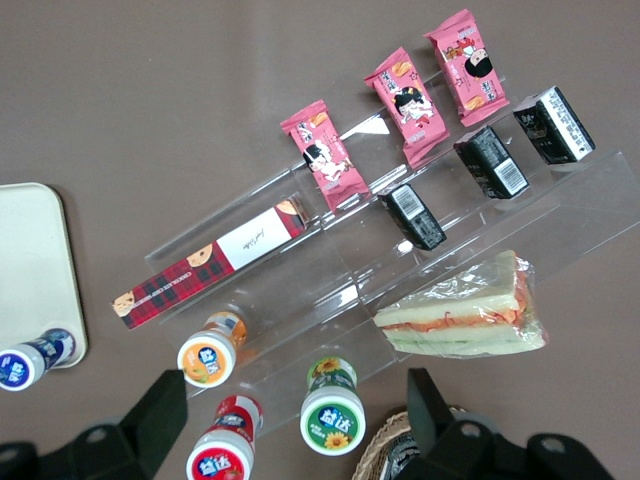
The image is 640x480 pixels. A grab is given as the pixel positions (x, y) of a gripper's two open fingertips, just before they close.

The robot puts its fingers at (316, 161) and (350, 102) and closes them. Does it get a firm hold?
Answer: No

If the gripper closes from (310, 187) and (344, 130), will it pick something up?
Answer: Yes

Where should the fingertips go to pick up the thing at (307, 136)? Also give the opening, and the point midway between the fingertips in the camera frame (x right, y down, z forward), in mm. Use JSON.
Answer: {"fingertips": [[305, 177], [353, 148]], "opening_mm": 70, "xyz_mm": [6, -97, 484]}

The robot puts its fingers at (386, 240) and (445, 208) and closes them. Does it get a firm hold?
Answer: Yes

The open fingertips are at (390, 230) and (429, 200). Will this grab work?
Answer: Yes

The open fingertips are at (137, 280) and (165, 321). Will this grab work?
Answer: No

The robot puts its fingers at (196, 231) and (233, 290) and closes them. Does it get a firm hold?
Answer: Yes

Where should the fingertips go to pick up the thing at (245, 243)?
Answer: [[201, 239], [228, 283]]

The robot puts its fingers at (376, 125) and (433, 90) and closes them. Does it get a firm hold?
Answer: Yes

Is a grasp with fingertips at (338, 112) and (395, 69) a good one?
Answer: No

